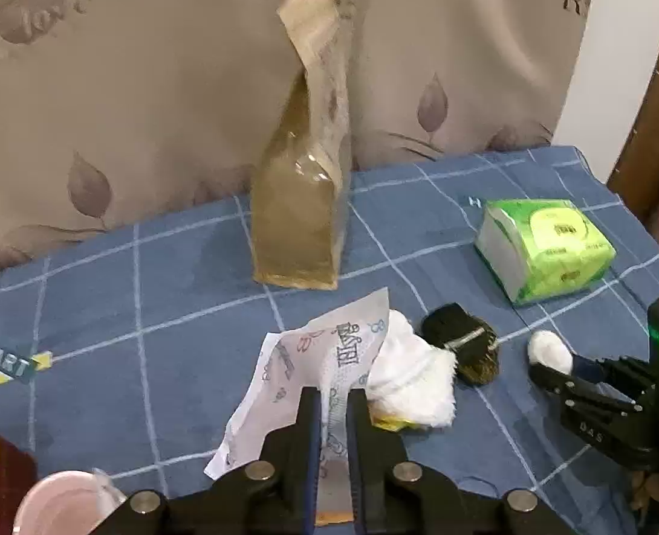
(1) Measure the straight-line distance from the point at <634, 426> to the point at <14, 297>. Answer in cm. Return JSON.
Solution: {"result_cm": 58.8}
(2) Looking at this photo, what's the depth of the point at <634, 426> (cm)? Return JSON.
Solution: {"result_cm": 16.4}
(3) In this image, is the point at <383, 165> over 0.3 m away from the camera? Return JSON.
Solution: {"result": true}
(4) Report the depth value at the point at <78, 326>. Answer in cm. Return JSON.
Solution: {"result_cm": 29.6}
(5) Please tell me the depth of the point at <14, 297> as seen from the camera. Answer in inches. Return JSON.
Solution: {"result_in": 12.4}
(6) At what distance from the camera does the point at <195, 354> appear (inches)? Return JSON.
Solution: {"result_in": 11.3}
